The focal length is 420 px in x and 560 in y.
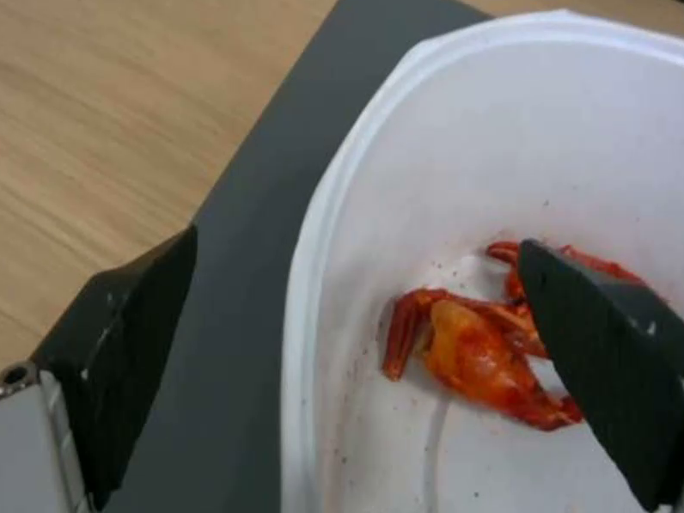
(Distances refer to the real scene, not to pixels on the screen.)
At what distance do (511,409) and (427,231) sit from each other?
0.07 meters

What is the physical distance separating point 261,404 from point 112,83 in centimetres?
17.6

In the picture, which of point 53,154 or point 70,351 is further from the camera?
point 53,154

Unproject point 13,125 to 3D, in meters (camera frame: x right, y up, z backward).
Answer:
(-0.183, 0.055, -0.223)

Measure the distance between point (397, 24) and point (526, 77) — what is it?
5.97 inches

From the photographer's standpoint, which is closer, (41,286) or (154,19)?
(41,286)

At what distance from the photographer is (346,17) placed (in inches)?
12.36

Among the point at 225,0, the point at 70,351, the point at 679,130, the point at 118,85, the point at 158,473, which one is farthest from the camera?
the point at 225,0

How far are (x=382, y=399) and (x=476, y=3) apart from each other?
0.28 meters

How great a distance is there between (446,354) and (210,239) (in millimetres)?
123

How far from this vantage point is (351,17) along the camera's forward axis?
0.32m

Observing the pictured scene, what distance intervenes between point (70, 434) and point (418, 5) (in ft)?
1.10

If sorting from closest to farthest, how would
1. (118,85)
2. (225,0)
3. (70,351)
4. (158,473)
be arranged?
(70,351)
(158,473)
(118,85)
(225,0)

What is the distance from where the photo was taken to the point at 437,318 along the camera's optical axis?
19.7cm

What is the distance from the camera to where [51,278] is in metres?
0.19

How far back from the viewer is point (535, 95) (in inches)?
7.82

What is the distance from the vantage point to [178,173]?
22.6 centimetres

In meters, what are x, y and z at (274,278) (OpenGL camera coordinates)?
(-0.034, -0.008, -0.208)

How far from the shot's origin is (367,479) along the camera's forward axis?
0.18 metres

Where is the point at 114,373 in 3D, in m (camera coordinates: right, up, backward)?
(-0.047, -0.018, -0.083)

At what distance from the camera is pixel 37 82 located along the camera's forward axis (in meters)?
0.24

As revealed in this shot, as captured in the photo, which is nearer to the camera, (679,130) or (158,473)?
(158,473)

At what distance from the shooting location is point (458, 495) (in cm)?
18.4
